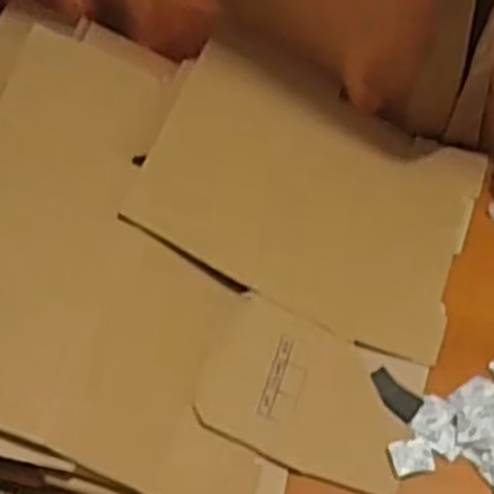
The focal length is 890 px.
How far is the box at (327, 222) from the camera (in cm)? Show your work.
Edges: (160, 127), (452, 266)
True size: about 30.3 cm
Size in the image = sqrt((452 - 160)^2 + (266 - 127)^2) = 323 px
Depth = focal length * true size / size in the image = 890 * 30.3 / 323 = 83.5 cm
